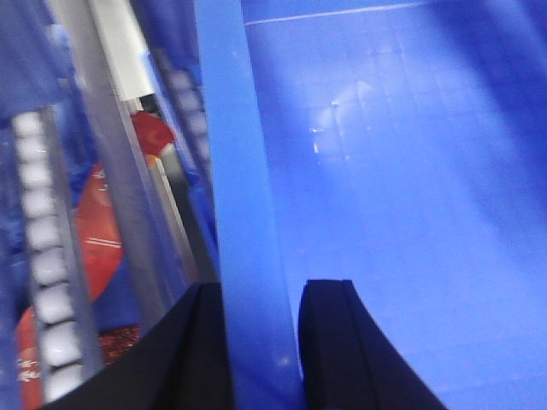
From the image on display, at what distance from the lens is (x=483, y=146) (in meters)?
0.302

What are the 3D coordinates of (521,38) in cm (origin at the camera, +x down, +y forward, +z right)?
(-12.0, 34.5, 20.9)

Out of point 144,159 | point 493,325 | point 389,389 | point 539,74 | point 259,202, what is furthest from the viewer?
point 144,159

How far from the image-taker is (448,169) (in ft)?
0.964

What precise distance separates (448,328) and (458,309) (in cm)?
1.4

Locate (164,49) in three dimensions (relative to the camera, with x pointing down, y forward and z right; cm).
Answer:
(-15.6, 48.1, -11.3)

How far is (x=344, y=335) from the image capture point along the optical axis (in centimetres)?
8.4

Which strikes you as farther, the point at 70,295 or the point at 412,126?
the point at 70,295

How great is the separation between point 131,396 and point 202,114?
386 millimetres

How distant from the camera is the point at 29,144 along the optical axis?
0.465 meters

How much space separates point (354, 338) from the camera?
0.275 feet

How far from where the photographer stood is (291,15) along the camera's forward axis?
0.336m

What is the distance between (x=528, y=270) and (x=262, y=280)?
24.5 centimetres

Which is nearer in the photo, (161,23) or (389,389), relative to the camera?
(389,389)

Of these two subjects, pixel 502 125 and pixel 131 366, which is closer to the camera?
pixel 131 366

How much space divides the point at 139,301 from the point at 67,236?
139 millimetres

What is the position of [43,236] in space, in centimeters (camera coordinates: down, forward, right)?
(4.9, 41.3, -21.4)

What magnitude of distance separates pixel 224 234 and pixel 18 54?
397 mm

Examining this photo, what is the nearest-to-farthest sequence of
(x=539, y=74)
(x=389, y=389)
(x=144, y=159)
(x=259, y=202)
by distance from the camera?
(x=389, y=389) < (x=259, y=202) < (x=539, y=74) < (x=144, y=159)

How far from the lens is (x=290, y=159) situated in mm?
296

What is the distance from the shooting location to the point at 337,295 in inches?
3.85

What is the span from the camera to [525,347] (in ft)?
0.835

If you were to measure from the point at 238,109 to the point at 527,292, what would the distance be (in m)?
0.239
